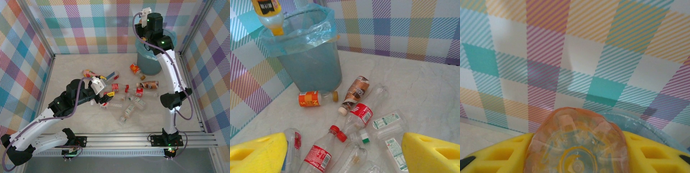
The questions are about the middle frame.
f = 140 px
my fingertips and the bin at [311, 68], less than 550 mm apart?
yes

